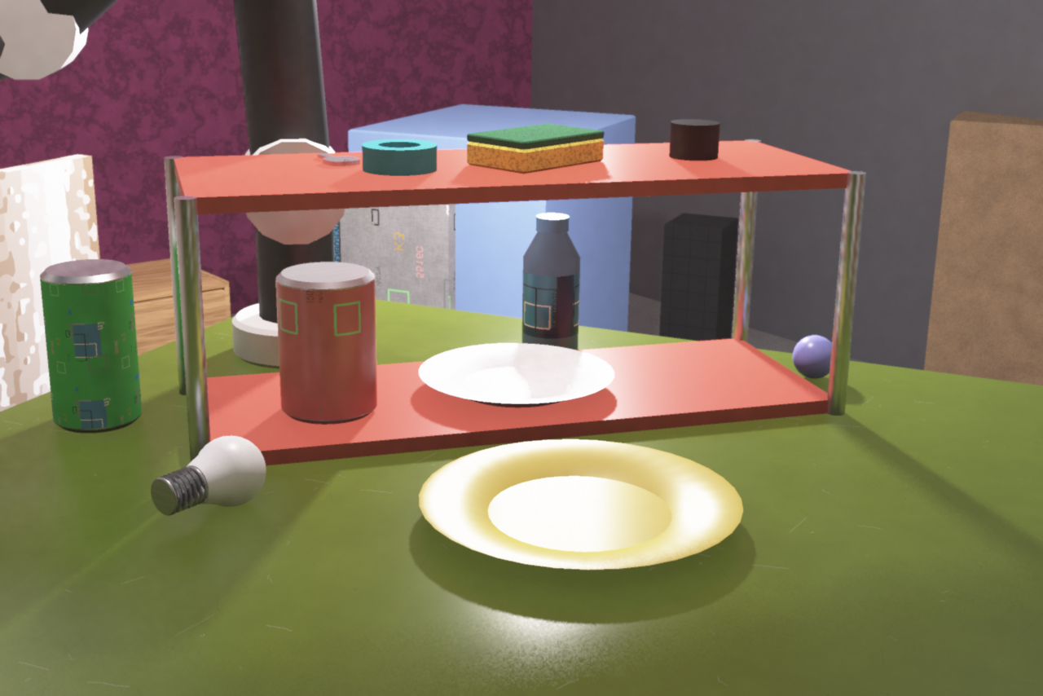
Estimate how far from the lens the plate located at (580, 504) is. Measure in inches. Leave out the unit.
34.6
How far do you reckon the plate located at (580, 504) is from the cap located at (694, 139) (inches)? Leave out the unit.
13.3
Checking: how far is the surface at (496, 535) from my camera right now (inches)? Leave out the unit.
32.2
What's the depth of the ball located at (812, 357) in this frame (inches)? Leave out the unit.
44.8
What distance is the surface at (642, 359) from the camera at (inches)? Leave out the unit.
45.9
